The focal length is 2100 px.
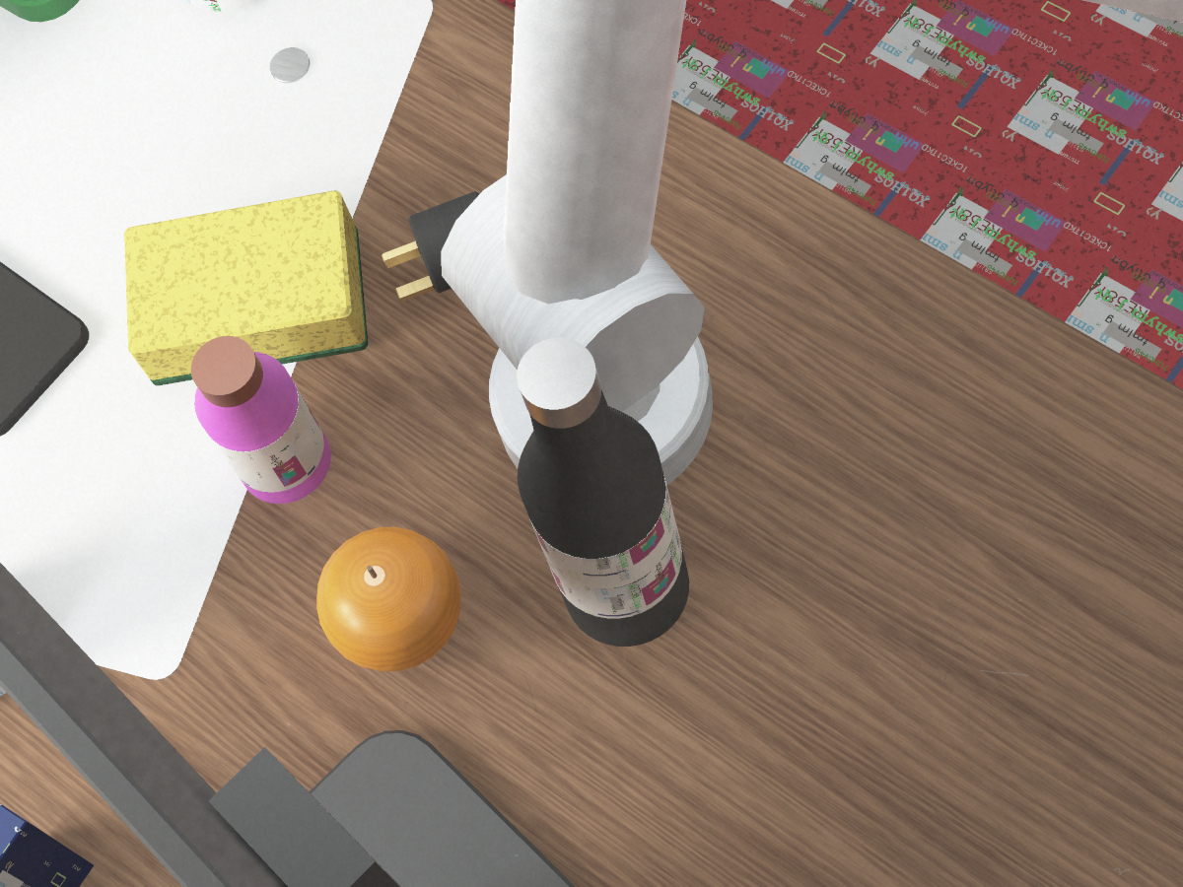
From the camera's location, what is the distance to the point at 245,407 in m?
0.958

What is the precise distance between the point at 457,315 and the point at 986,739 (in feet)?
1.112

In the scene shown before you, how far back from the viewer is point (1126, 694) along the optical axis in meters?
0.944

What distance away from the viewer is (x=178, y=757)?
814mm

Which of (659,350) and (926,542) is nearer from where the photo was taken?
(659,350)

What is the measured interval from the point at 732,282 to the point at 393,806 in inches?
12.23

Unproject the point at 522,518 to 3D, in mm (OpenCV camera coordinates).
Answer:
(-33, 37, 1017)

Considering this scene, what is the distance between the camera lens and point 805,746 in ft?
3.126

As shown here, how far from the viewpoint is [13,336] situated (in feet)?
3.565

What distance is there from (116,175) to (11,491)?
18.6 cm

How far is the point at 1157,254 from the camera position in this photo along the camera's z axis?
200.6 centimetres

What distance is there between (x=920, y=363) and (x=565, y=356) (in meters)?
0.290

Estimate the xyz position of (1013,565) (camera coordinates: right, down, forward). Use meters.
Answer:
(0.196, 0.057, 0.975)

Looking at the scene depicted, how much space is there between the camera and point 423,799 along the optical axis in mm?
955

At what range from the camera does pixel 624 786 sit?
0.956 meters

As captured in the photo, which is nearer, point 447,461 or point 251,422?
point 251,422

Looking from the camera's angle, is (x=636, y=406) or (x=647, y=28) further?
(x=636, y=406)
